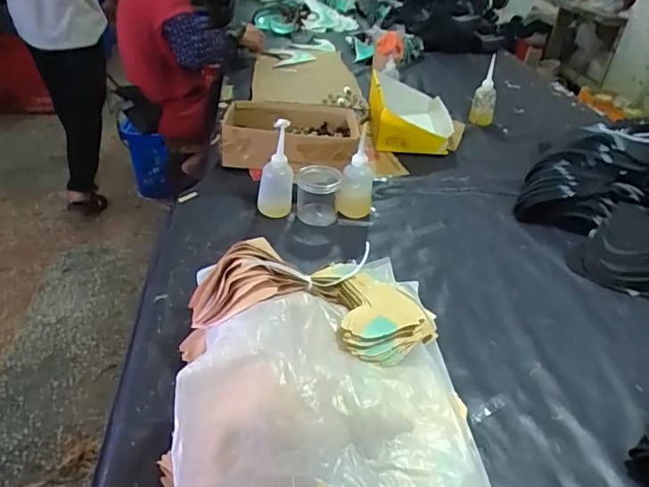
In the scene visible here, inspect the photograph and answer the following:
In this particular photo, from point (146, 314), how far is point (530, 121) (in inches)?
46.00

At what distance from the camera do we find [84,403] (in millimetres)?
1440

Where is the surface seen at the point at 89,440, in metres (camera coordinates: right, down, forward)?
(-0.643, 0.538, 1.352)

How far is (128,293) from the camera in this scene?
1.823 m

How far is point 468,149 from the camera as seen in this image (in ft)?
3.960

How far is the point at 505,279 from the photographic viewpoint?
0.844 metres

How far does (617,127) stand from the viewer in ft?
3.263

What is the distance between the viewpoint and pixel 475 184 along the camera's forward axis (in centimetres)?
106.3

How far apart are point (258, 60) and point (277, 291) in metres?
1.360

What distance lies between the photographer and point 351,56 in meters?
1.915

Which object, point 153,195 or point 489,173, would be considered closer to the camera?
point 489,173

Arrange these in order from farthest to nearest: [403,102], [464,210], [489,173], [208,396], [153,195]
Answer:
[153,195] > [403,102] > [489,173] > [464,210] > [208,396]

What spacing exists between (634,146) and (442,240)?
417 mm

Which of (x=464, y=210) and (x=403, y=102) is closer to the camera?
(x=464, y=210)

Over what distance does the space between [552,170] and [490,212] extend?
0.155m

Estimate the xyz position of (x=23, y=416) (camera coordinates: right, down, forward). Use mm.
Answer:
(-855, 493, 1404)

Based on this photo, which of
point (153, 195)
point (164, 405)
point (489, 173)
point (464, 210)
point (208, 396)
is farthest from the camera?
point (153, 195)

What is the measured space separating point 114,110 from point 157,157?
10.79 inches

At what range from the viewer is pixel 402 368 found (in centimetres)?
58.3

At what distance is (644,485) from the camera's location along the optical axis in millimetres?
554

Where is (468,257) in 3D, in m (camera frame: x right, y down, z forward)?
(0.259, 0.025, 0.890)

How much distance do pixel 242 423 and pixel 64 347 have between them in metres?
1.375

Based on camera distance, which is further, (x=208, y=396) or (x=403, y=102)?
(x=403, y=102)
